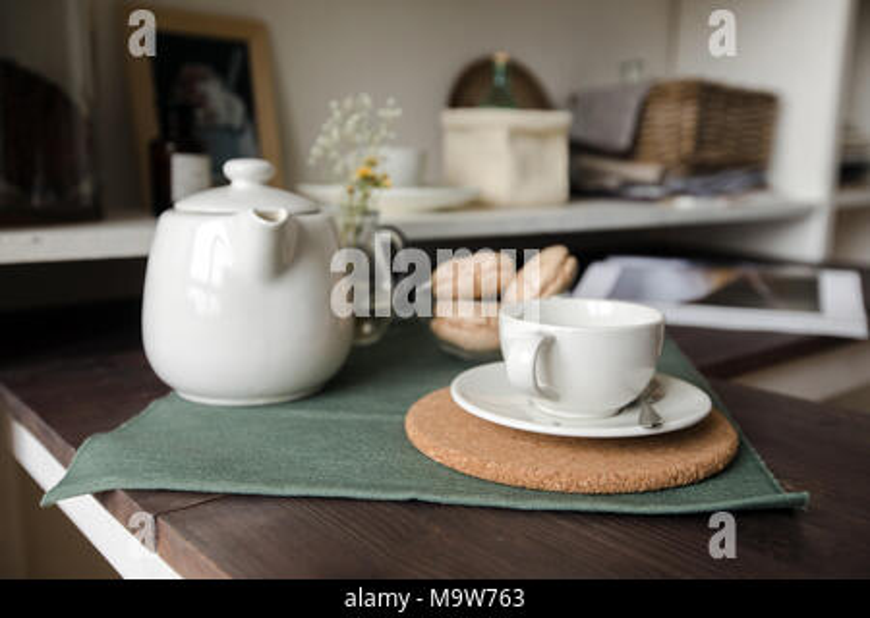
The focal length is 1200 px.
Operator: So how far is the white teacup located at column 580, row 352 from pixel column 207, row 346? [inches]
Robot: Around 9.4 inches, point to point.
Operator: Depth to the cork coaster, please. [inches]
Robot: 27.0 inches.
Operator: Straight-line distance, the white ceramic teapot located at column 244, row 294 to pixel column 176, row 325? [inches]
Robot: Straight line: 2.0 inches.
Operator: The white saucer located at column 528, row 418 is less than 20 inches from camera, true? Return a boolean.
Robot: false
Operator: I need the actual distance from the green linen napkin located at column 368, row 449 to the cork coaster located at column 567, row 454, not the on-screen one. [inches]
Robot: They're about 4.7 inches apart.
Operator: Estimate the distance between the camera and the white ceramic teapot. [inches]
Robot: It's about 29.5 inches away.
